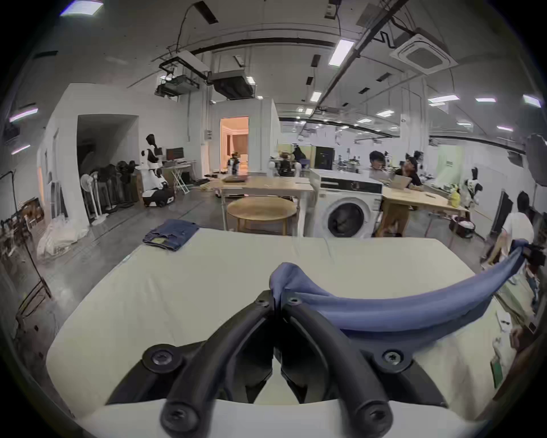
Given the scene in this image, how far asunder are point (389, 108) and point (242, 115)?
237.77 inches

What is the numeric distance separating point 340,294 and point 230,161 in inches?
124.19

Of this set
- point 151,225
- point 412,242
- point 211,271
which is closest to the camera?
point 211,271

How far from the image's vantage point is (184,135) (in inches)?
184.58

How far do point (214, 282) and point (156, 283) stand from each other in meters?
0.233

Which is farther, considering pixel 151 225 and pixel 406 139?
pixel 406 139

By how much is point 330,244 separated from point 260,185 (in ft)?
2.622

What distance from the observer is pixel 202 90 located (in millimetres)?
4097

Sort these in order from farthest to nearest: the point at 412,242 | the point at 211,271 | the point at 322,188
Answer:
the point at 322,188 > the point at 412,242 > the point at 211,271

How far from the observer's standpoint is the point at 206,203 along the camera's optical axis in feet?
10.391

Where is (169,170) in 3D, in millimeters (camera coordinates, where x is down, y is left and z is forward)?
(-1294, 2756, 3615)

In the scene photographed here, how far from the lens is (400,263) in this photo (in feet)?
2.080

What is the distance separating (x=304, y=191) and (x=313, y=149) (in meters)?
6.417

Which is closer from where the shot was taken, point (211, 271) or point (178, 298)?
point (178, 298)

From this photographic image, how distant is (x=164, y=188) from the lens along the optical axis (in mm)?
2875

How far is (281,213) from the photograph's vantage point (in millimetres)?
1592

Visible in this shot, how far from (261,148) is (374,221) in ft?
17.119

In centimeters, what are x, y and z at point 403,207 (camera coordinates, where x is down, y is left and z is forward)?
(-15.1, -159.6, 157.6)

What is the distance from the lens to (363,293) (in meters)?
0.494

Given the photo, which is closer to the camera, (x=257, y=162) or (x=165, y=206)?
(x=165, y=206)

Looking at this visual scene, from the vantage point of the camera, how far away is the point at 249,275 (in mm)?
589

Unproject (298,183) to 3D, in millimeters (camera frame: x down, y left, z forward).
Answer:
(-324, -221, 1437)

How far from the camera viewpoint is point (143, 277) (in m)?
0.486
